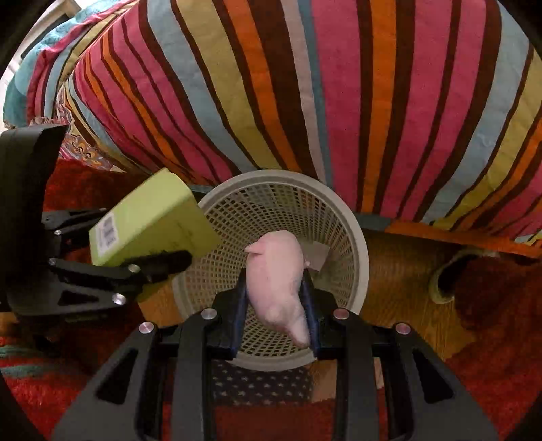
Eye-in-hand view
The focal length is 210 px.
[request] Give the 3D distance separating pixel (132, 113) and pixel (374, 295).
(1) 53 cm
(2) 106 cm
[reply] (1)
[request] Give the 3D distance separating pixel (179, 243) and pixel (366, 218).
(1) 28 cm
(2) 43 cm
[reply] (1)
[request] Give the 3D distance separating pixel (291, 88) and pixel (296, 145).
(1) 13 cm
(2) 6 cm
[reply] (2)
